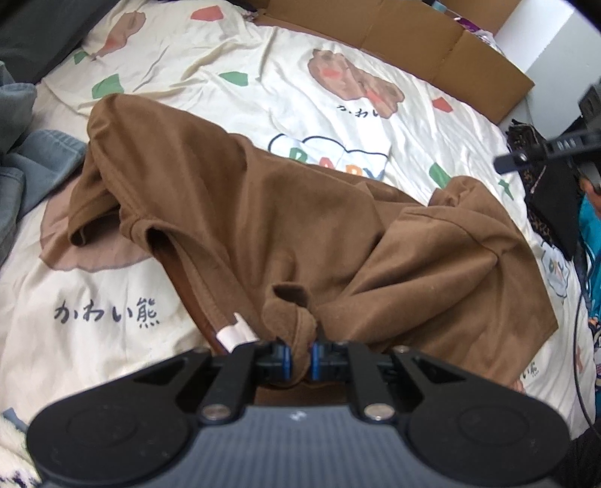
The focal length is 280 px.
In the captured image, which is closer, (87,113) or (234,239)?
(234,239)

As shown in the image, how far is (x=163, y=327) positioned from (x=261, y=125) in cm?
26.3

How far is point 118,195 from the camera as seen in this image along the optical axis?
0.556 ft

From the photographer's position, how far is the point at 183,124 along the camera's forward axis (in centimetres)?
20.1

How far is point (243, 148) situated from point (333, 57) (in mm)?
390

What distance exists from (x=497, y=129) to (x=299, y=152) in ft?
2.116

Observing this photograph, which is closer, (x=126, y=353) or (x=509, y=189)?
(x=126, y=353)

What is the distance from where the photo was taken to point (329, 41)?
19.12 inches

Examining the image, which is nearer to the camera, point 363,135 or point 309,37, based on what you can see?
point 363,135

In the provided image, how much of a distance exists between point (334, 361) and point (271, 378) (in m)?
0.024

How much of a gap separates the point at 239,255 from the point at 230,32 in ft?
1.615

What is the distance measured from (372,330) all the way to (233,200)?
0.152m

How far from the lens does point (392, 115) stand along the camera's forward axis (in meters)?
0.412

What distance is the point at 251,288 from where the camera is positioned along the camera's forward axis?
0.201m

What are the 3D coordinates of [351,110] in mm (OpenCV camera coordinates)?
(83, -237, 378)

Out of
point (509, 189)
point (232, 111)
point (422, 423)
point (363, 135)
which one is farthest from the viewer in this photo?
point (509, 189)

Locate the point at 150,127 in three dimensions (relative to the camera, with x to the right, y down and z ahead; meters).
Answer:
(-0.128, -0.117, 0.192)

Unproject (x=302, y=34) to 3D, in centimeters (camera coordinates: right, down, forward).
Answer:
(0.9, -52.5, 47.2)

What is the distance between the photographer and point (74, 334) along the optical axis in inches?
6.41

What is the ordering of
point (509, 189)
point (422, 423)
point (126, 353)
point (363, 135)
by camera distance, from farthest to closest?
point (509, 189) > point (363, 135) > point (126, 353) > point (422, 423)

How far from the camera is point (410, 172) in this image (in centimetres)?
35.9

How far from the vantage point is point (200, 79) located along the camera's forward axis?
1.073 ft

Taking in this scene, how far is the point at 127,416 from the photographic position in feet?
0.160
